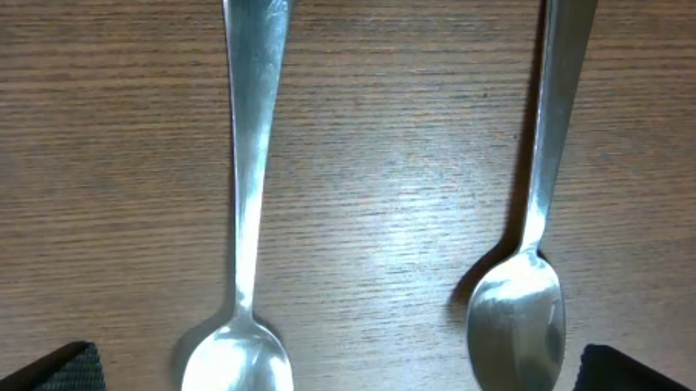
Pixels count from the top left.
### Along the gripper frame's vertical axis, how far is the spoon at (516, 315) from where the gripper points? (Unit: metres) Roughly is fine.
0.05 m down

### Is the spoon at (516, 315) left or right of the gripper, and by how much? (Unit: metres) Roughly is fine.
0.07 m to the right

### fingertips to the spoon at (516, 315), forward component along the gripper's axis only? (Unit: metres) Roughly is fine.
0.08 m

